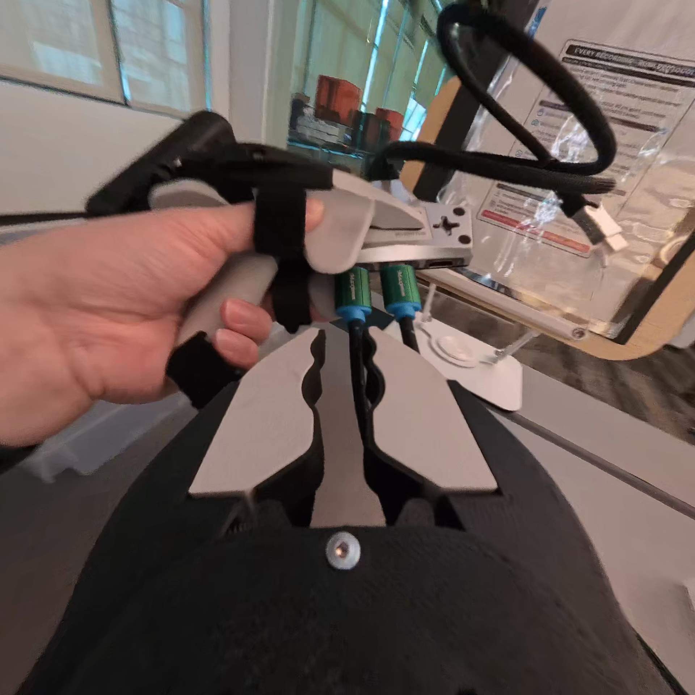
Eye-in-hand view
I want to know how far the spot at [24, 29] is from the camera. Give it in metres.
It's about 1.650 m away.
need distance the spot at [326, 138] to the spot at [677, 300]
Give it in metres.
My estimate is 3.522 m.
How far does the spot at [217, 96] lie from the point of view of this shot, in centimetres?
Around 263.1 cm.
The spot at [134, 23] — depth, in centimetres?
202.3 cm from the camera.
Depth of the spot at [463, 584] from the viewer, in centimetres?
Looks like 4.6 cm.
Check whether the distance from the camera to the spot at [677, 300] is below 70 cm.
yes
